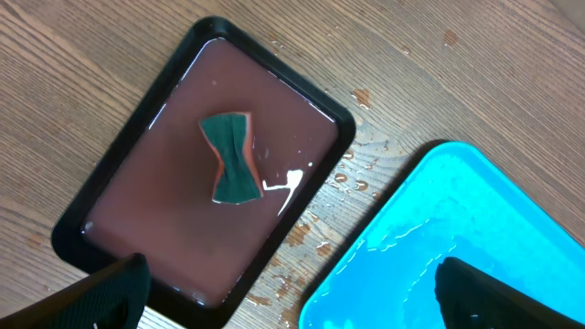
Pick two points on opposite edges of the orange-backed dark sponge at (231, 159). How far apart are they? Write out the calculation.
True size ≈ 9.1 cm
Opposite edges: (224, 113), (238, 203)
Size in the image = √((238 − 224)² + (203 − 113)²) = 91 px
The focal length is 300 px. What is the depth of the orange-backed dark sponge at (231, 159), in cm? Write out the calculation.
Distance from the camera = focal length × true size ÷ size in the image = 300 × 9.1 ÷ 91 = 30.0 cm
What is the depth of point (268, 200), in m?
0.331
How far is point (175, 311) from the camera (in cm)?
31.3
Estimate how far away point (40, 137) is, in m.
0.297
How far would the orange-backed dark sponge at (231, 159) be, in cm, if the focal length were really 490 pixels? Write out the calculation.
Distance from the camera = focal length × true size ÷ size in the image = 490 × 9.1 ÷ 91 = 49.0 cm
